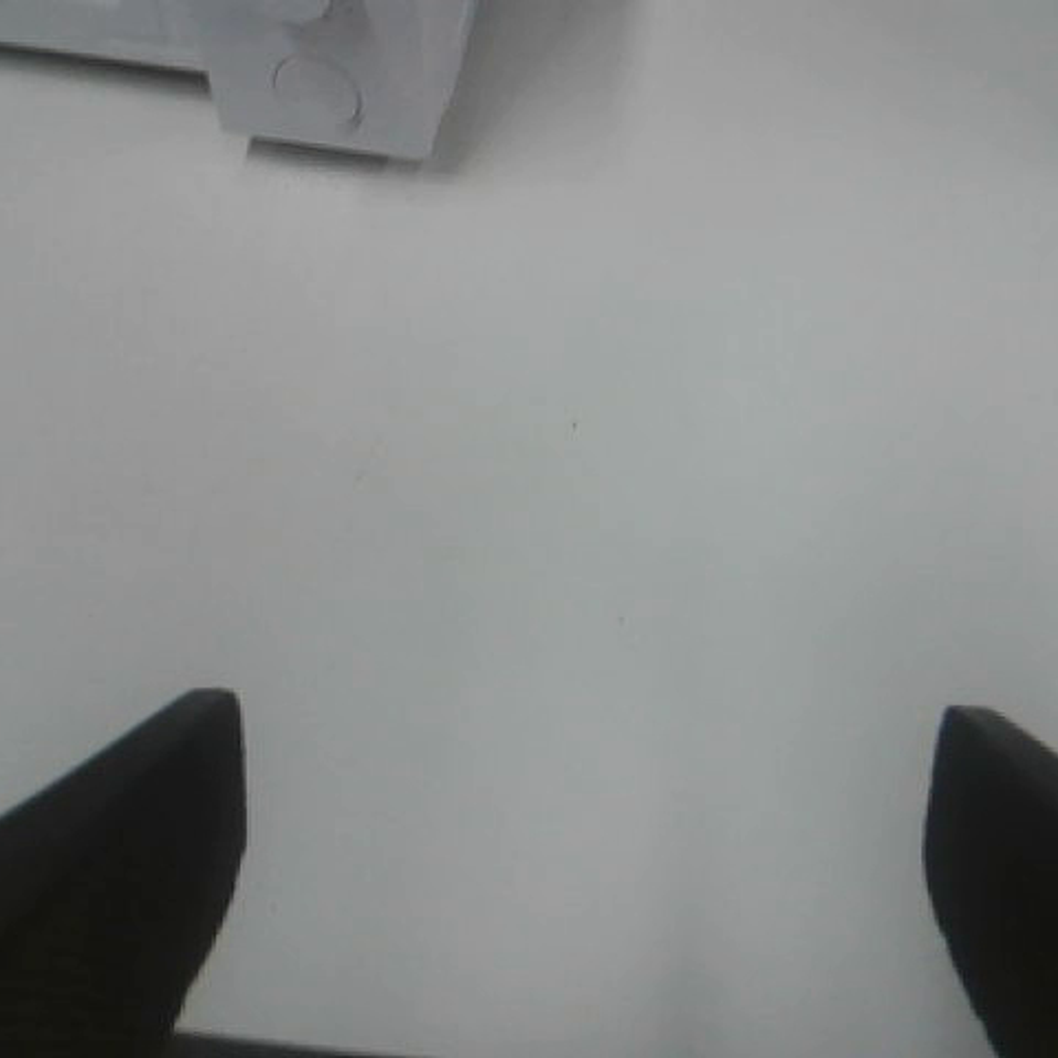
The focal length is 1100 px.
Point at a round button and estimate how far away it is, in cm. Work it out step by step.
Location: (314, 87)
Endpoints: (275, 84), (362, 97)
Apparent span = sqrt((362 - 275)^2 + (97 - 84)^2) = 88 px
Actual span ≈ 3.5 cm
Distance = focal length * actual span / apparent span = 1100 * 3.5 / 88 = 43.8 cm
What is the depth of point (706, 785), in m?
0.37
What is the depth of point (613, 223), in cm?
49.8
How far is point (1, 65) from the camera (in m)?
0.52
